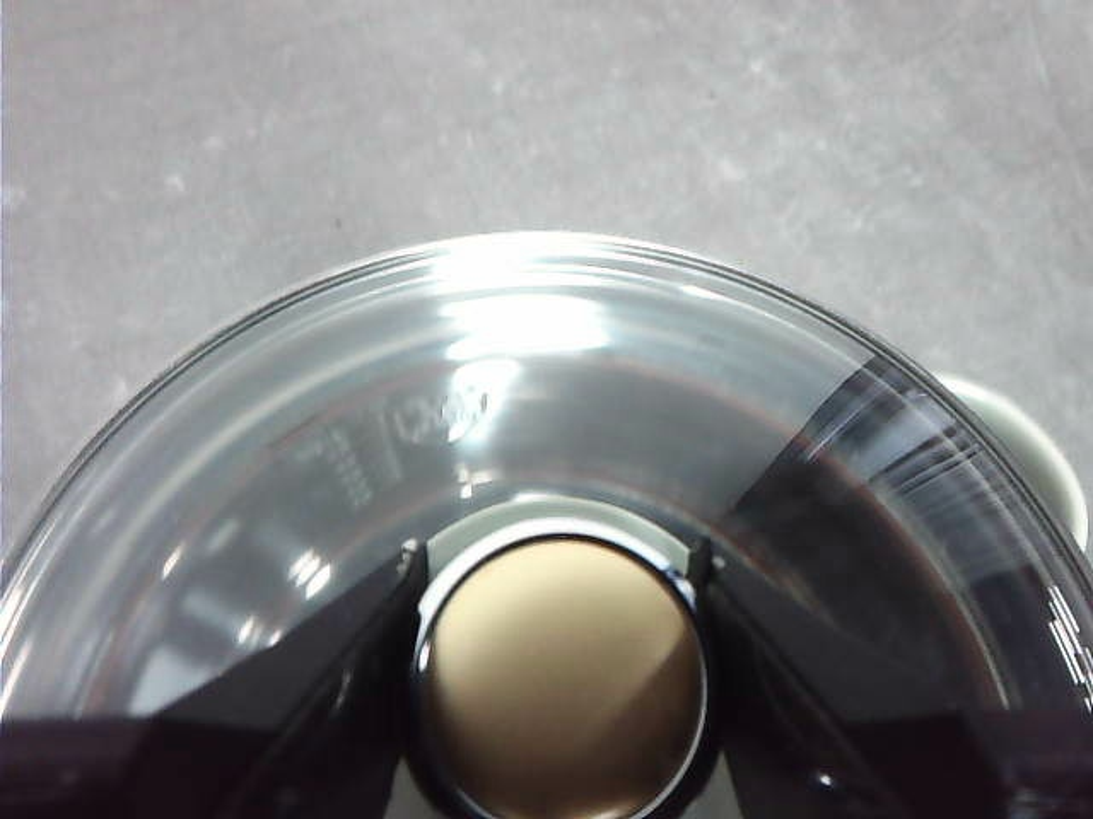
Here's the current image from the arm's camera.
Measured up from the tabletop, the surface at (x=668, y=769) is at 194 millimetres.
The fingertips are 173 millimetres off the tabletop.
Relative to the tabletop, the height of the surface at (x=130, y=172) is 0 millimetres.
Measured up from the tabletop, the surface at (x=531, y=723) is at 195 millimetres.
